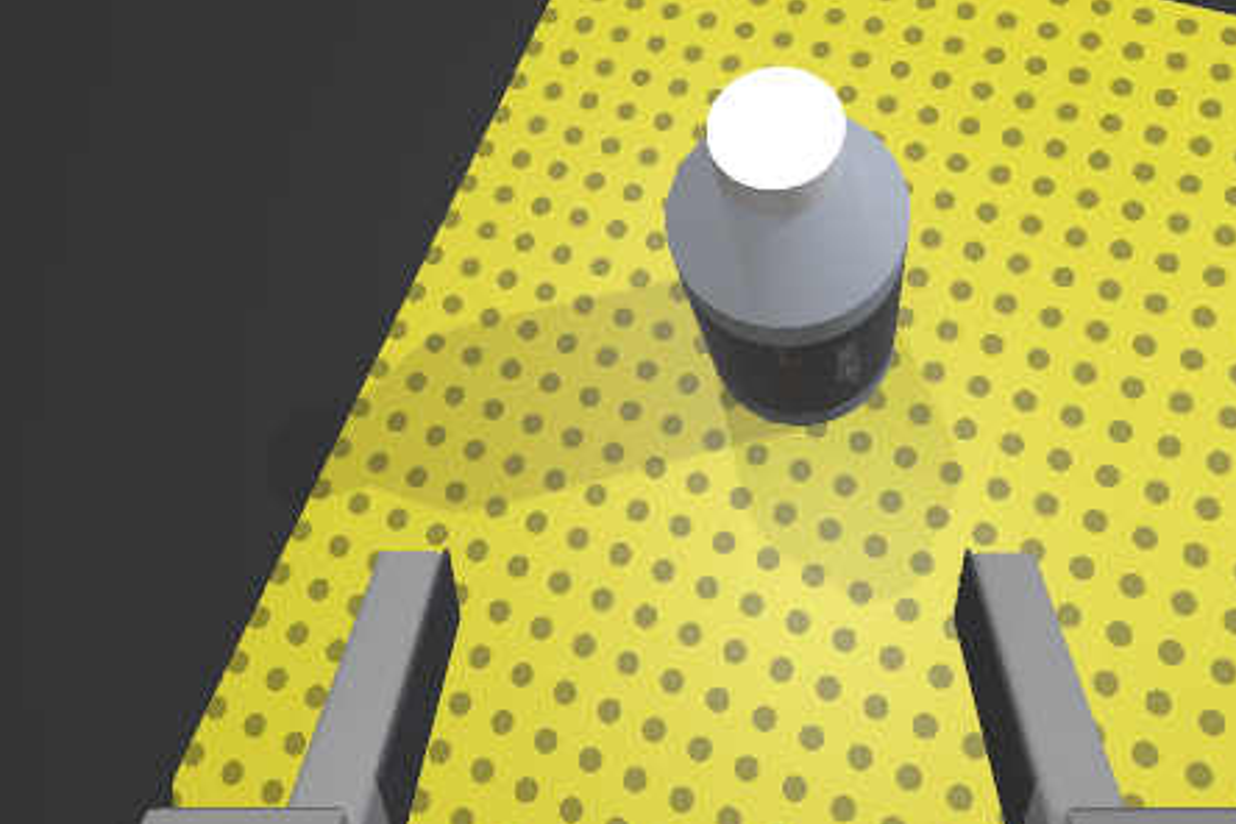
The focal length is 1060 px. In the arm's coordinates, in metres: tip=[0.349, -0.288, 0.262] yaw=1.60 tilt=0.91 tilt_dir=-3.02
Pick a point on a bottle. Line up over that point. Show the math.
Bottle: pixel (791, 246)
Where the gripper would land if lowered straight down: (789, 655)
Offset right in the image ≈ 0.008 m
Offset up in the image ≈ 0.085 m
Image right, in the arm's axes = (cos(yaw), sin(yaw)) = (cos(1.60), sin(1.60)) = (-0.029, 1.000)
Image up, in the arm's axes = (-sin(yaw), cos(yaw)) = (-1.000, -0.029)
Move = offset right × image right + offset up × image up = 0.008 × (-0.029, 1.000) + 0.085 × (-1.000, -0.029) = (-0.085, 0.006) m
New position = tip + move = (0.349, -0.288) + (-0.085, 0.006) = (0.264, -0.282) m
Length of the move = √((-0.085)² + 0.006²) = 0.085 m
Lined up before the move (within 0.02 m)? 0.085 ≥ 0.02, so no
